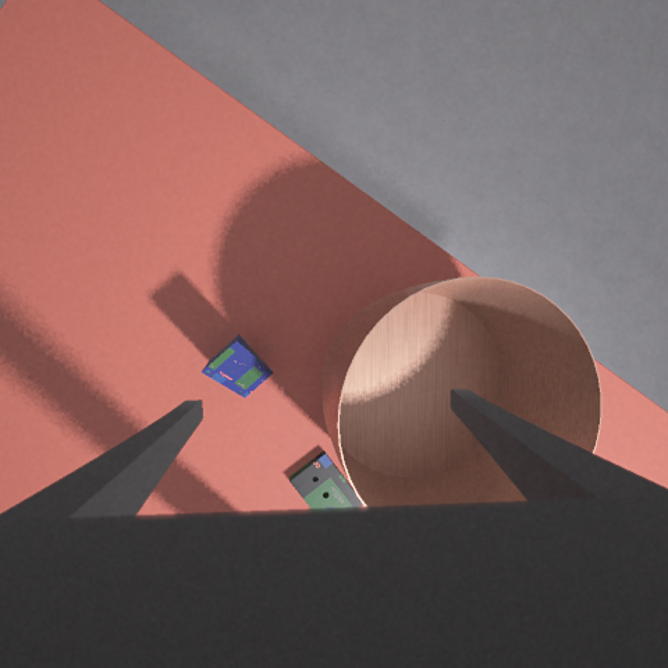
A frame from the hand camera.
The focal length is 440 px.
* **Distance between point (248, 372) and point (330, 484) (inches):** 6.5
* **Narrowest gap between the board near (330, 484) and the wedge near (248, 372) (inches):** 4.1
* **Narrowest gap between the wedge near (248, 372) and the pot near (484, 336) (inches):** 2.2
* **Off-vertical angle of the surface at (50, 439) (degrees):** 90
